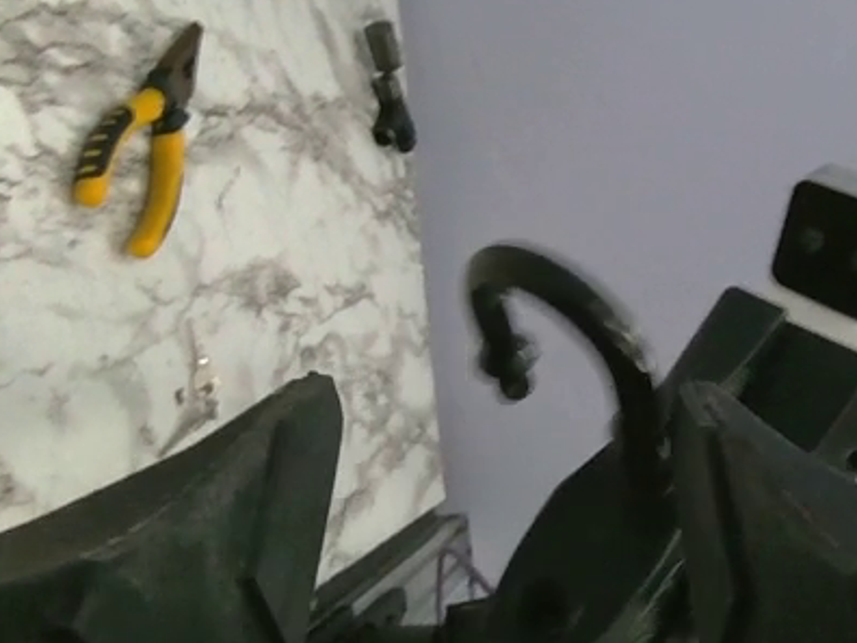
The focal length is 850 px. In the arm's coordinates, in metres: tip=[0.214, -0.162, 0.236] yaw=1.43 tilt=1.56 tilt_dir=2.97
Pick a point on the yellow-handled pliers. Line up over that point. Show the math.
Yellow-handled pliers: at (156, 107)
Where the gripper would land: left of the image
Gap right in the image ~ 0.104 m
Gap up in the image ~ 0.257 m
Image right, in the arm's axes = (cos(yaw), sin(yaw)) = (cos(1.43), sin(1.43)) = (0.140, 0.990)
Image up, in the arm's axes = (-sin(yaw), cos(yaw)) = (-0.990, 0.140)
Move = gap right * image right + gap up * image up = 0.104 * (0.140, 0.990) + 0.257 * (-0.990, 0.140) = (-0.240, 0.139) m
Target = tip + move = (0.214, -0.162) + (-0.240, 0.139) = (-0.026, -0.023) m
Distance to move = sqrt((-0.240)**2 + 0.139**2) = 0.277 m
Lined up already (within 0.02 m)? 0.277 >= 0.02, so no
